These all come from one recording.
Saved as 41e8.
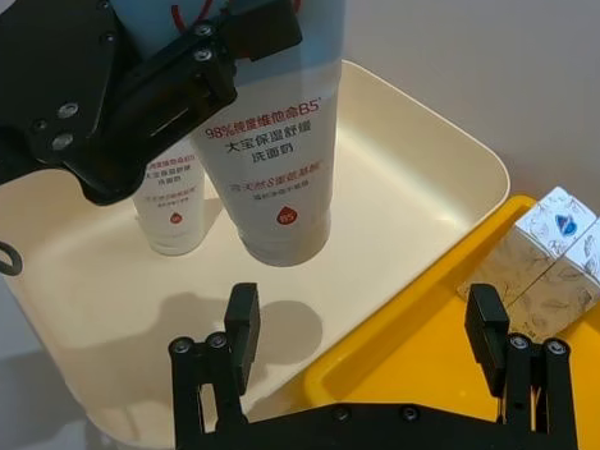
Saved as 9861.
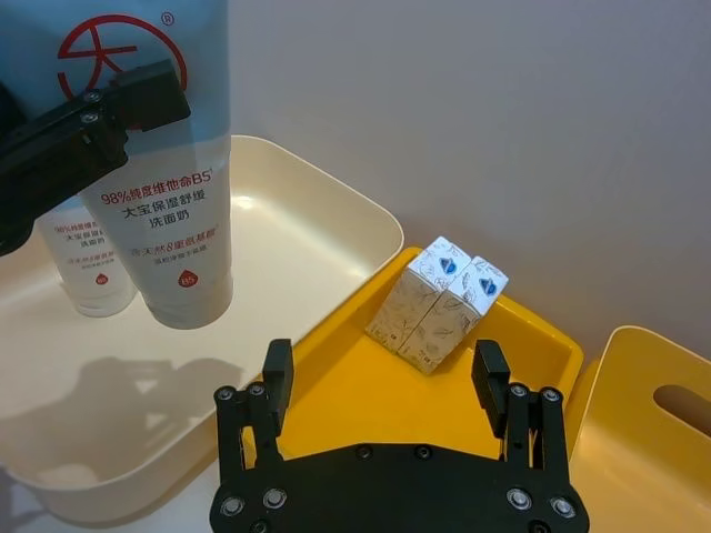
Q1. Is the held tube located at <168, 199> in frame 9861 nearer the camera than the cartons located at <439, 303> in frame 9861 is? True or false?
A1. True

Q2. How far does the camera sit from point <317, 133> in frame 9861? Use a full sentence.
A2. The camera sees point <317, 133> in frame 9861 at a depth of 45.4 cm.

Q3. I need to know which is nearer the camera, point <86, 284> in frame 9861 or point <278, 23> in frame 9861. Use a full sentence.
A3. Of point <86, 284> in frame 9861 and point <278, 23> in frame 9861, the shallower in depth is point <86, 284> in frame 9861.

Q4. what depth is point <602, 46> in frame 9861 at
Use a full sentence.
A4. The range from the camera to point <602, 46> in frame 9861 is 27.9 cm.

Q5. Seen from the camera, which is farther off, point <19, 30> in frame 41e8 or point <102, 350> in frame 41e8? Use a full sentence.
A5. Between point <19, 30> in frame 41e8 and point <102, 350> in frame 41e8, the greater distance from the camera belongs to point <102, 350> in frame 41e8.

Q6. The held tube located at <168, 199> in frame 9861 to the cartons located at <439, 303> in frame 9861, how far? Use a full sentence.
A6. Measured point to point, the held tube located at <168, 199> in frame 9861 and the cartons located at <439, 303> in frame 9861 are 23.1 cm apart.

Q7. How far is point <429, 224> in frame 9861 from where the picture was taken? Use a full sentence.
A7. The distance from the camera to point <429, 224> in frame 9861 is 42.3 cm.

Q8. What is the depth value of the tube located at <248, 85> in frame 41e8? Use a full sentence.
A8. The tube located at <248, 85> in frame 41e8 is at a depth of 16.2 cm.

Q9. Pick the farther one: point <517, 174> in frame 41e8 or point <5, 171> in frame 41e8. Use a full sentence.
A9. Between point <5, 171> in frame 41e8 and point <517, 174> in frame 41e8, the one that lies farther from the camera is point <517, 174> in frame 41e8.

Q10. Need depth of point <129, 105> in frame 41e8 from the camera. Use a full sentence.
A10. Seen from the camera, point <129, 105> in frame 41e8 lies at a depth of 13.3 cm.

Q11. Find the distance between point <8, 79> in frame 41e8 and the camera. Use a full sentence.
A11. In camera coordinates, point <8, 79> in frame 41e8 has a depth of 14.2 cm.

